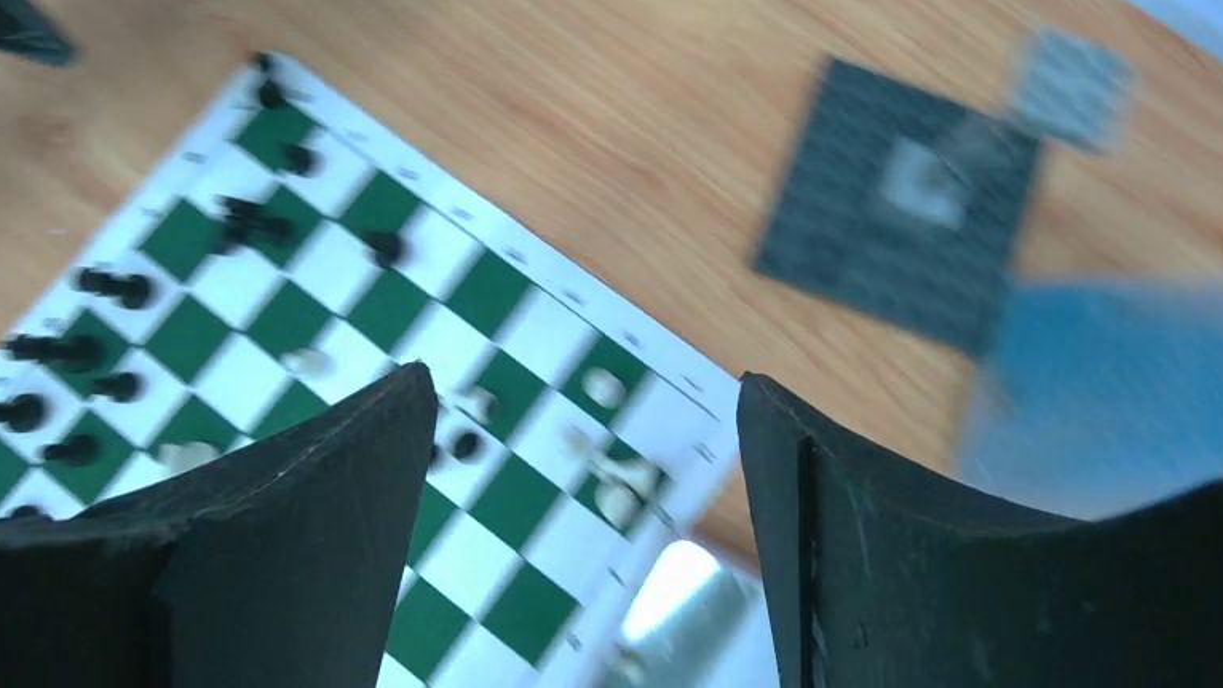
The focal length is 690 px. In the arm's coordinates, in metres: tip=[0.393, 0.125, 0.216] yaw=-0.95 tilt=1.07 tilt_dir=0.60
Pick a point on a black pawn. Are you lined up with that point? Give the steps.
Black pawn: pixel (74, 449)
Going straight down, the gripper lands at: (589, 413)
Error right in the image ≈ -0.251 m
Error up in the image ≈ -0.018 m
Image right, in the arm's axes = (cos(yaw), sin(yaw)) = (cos(-0.95), sin(-0.95)) = (0.582, -0.813)
Image up, in the arm's axes = (-sin(yaw), cos(yaw)) = (0.813, 0.582)
Move = error right × image right + error up × image up = -0.251 × (0.582, -0.813) + (-0.018) × (0.813, 0.582) = (-0.161, 0.194) m
Target = tip + move = (0.393, 0.125) + (-0.161, 0.194) = (0.232, 0.319) m
Distance to move = √((-0.161)² + 0.194²) = 0.252 m
Lined up (within 0.02 m)? 0.252 ≥ 0.02, so no
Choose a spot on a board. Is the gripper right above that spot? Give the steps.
Board: pixel (521, 575)
Going straight down, the gripper lands at: (589, 413)
Error right in the image ≈ -0.032 m
Error up in the image ≈ -0.078 m
Image right, in the arm's axes = (cos(yaw), sin(yaw)) = (cos(-0.95), sin(-0.95)) = (0.582, -0.813)
Image up, in the arm's axes = (-sin(yaw), cos(yaw)) = (0.813, 0.582)
Move = error right × image right + error up × image up = -0.032 × (0.582, -0.813) + (-0.078) × (0.813, 0.582) = (-0.082, -0.019) m
Target = tip + move = (0.393, 0.125) + (-0.082, -0.019) = (0.311, 0.106) m
Distance to move = √((-0.082)² + (-0.019)²) = 0.084 m
Lined up (within 0.02 m)? 0.084 ≥ 0.02, so no
